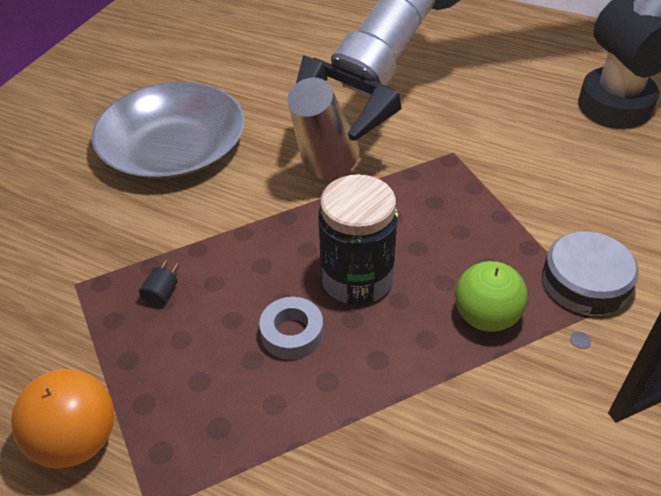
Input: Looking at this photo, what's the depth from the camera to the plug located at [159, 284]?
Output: 69.8 centimeters
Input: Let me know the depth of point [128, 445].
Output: 60.9 centimeters
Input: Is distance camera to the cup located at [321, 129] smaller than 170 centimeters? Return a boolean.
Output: true
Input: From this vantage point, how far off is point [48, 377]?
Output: 57.7 centimeters
